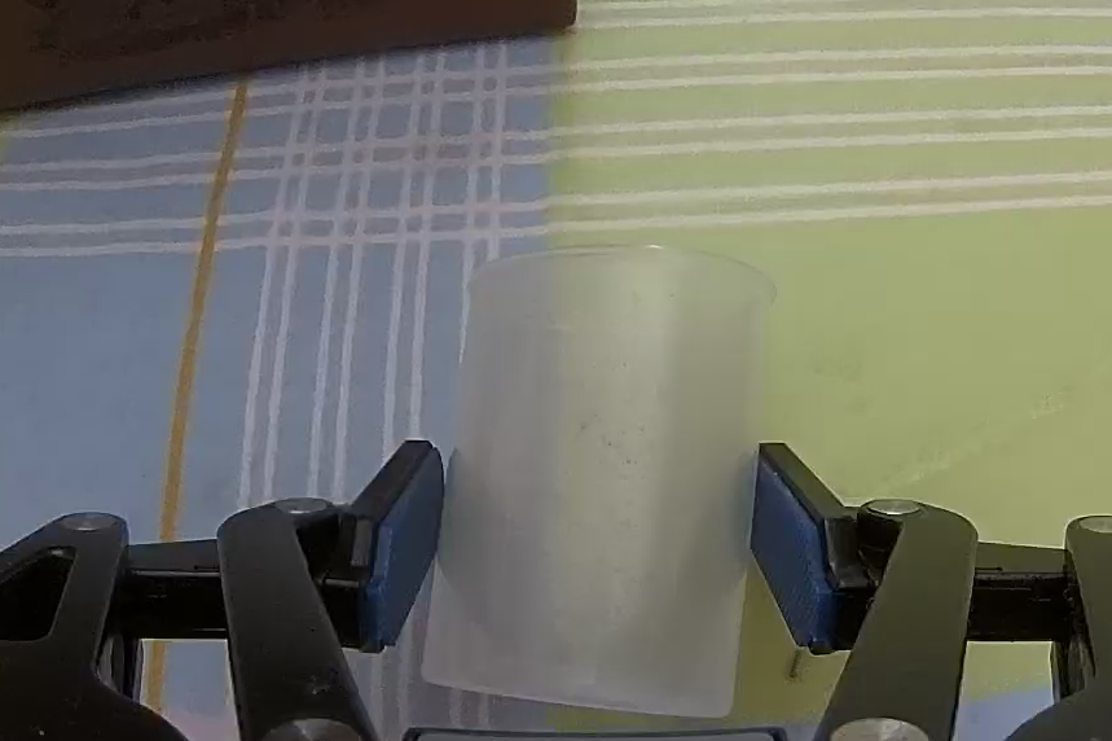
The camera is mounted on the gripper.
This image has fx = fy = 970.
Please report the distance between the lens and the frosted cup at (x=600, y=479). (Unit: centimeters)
The depth is 11.8 centimeters.
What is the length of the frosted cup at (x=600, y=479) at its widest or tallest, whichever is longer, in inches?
I'd say 2.3 inches.
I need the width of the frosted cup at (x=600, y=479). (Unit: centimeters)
Best guess: 4.0 centimeters.
